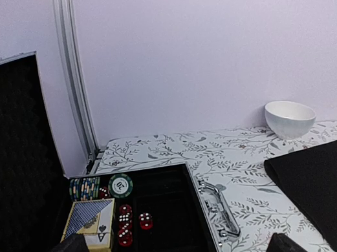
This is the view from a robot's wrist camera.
Q: lateral offset of the card box at (91, 224) from the end effector's fingertips. Report lengths in cm. Positive means right. -10.9
Measure how far the green chip at (120, 185) is from the gripper's fingertips. Report lengths in cm. 25.5
What forward advance puts the fingertips level with the card box at (91, 224), in cm? 11.7
